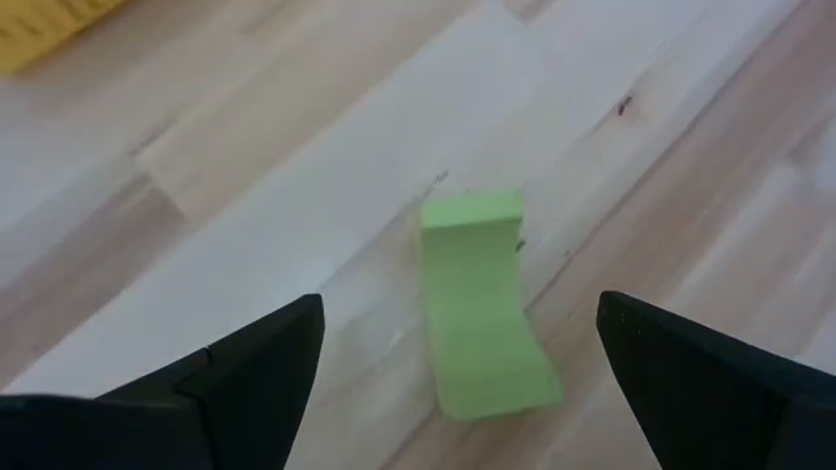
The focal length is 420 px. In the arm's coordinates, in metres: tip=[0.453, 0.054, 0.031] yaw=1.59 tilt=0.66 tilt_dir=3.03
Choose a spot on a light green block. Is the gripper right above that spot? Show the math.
Light green block: at (482, 307)
Spot straight below the gripper: (450, 320)
Gap right in the picture ≈ 0.010 m
Gap up in the picture ≈ 0.005 m
Picture right, in the arm's axes = (cos(yaw), sin(yaw)) = (cos(1.59), sin(1.59)) = (-0.019, 1.000)
Picture up, in the arm's axes = (-sin(yaw), cos(yaw)) = (-1.000, -0.019)
Move = gap right · picture right + gap up · picture up = 0.010 · (-0.019, 1.000) + 0.005 · (-1.000, -0.019) = (-0.005, 0.010) m
Target = tip + move = (0.453, 0.054) + (-0.005, 0.010) = (0.448, 0.064) m
Length of the move = √((-0.005)² + 0.010²) = 0.011 m
Lined up (within 0.02 m)? 0.011 < 0.02, so yes
